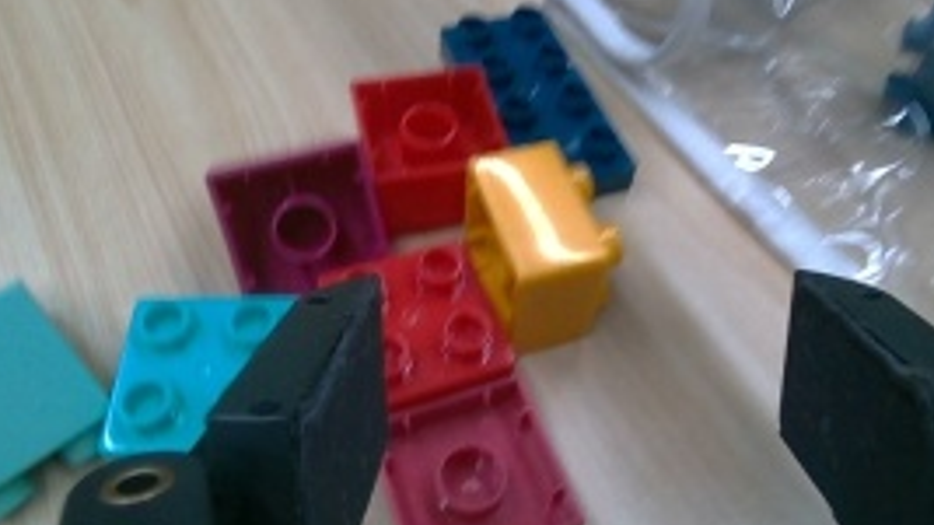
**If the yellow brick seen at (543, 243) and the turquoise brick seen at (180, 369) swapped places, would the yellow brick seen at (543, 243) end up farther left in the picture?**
yes

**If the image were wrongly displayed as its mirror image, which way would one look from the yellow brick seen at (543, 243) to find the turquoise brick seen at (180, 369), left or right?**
right

